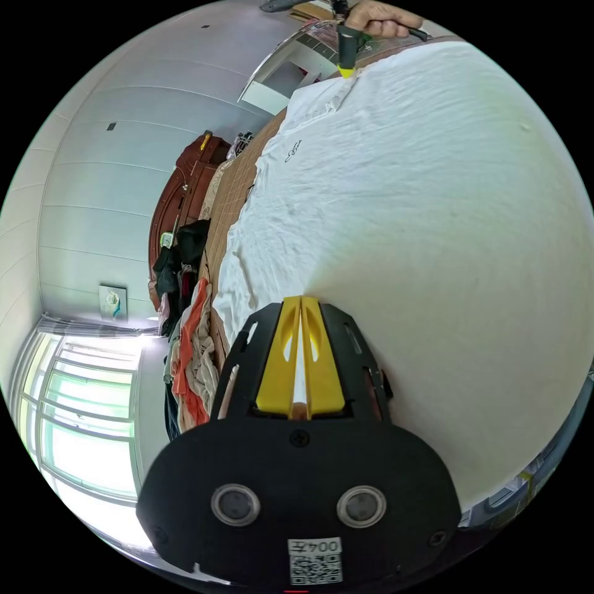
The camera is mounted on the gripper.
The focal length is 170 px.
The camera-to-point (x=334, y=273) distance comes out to 13.8cm.
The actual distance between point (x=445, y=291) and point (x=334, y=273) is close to 8.5cm.
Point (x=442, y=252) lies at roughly 7.2cm from the camera.
